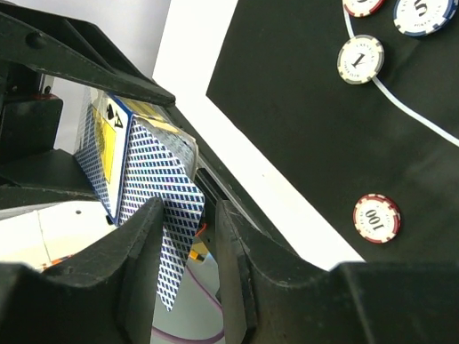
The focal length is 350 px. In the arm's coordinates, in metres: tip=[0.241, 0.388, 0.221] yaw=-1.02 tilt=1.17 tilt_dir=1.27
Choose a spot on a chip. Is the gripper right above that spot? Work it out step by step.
Chip: pixel (377, 220)
Going straight down, the gripper lands at: (428, 171)
Offset right in the picture ≈ -0.034 m
Offset up in the picture ≈ -0.045 m
Picture right, in the arm's axes = (cos(yaw), sin(yaw)) = (cos(-1.02), sin(-1.02)) = (0.523, -0.852)
Picture up, in the arm's axes = (-sin(yaw), cos(yaw)) = (0.852, 0.523)
Move = offset right × picture right + offset up × picture up = -0.034 × (0.523, -0.852) + (-0.045) × (0.852, 0.523) = (-0.056, 0.005) m
Target = tip + move = (0.241, 0.388) + (-0.056, 0.005) = (0.185, 0.393) m
Distance to move = √((-0.056)² + 0.005²) = 0.056 m
Lined up (within 0.02 m)? 0.056 ≥ 0.02, so no
